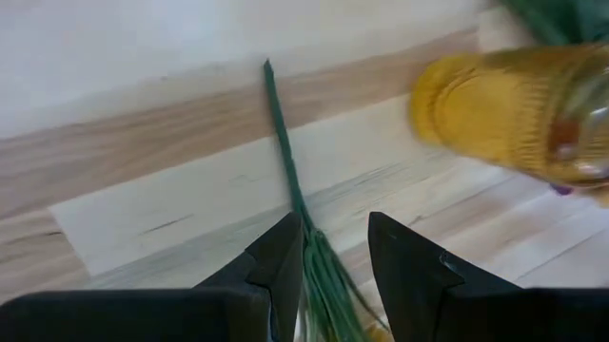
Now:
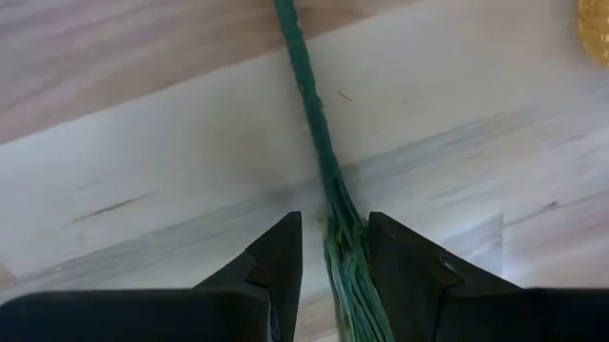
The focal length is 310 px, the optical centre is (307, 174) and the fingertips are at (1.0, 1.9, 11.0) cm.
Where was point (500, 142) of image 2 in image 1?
[384, 182]
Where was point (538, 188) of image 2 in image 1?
[409, 208]
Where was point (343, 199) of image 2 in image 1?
[305, 215]
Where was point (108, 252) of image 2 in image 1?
[155, 256]
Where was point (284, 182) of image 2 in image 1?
[269, 207]
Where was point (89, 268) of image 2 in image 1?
[140, 268]
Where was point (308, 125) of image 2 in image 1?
[286, 173]
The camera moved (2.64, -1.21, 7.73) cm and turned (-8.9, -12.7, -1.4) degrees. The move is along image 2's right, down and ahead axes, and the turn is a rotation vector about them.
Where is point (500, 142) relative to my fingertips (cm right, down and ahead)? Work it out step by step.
Same point in image 1: (384, 182)
Lens distortion: small
Corrected for the turn = (384, 182) rotated by (8.9, 12.7, 1.4) degrees = (464, 135)
Shift in x = 464 - 500 = -36 px
Pixels from centre = 464 - 307 = 157 px
Depth = (focal length * move right - pixels from centre * move ahead) / shift = (310 * 2.64 - 157 * 7.73) / (-36) = (818.4 - 1213.61) / (-36) = -395.21 / (-36) = 11.0 cm
Right of the camera = (x - centre x) * depth / focal length = (500 - 307) * 11.0 / 310 = 6.8 cm
Down from the camera = (y - centre y) * depth / focal length = (142 - 174) * 11.0 / 310 = -1.1 cm
Offset = (right, down, depth) - fingertips = (6.8, -1.1, 11.0) - (1.0, 1.9, 11.0) = (5.8, -3.0, 0.0) cm
Between the fingers? no
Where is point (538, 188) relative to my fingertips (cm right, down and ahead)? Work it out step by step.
Same point in image 1: (409, 208)
Lens distortion: small
Corrected for the turn = (409, 208) rotated by (8.9, 12.7, 1.4) degrees = (491, 164)
Shift in x = 491 - 538 = -47 px
Pixels from centre = 491 - 307 = 184 px
Depth = (focal length * move right - pixels from centre * move ahead) / shift = (310 * 2.64 - 184 * 7.73) / (-47) = (818.4 - 1422.32) / (-47) = -603.92 / (-47) = 12.8 cm
Right of the camera: about 9.7 cm
Down from the camera: about 0.6 cm
Offset = (right, down, depth) - fingertips = (9.7, 0.6, 12.8) - (1.0, 1.9, 11.0) = (8.7, -1.3, 1.8) cm
Between the fingers? no
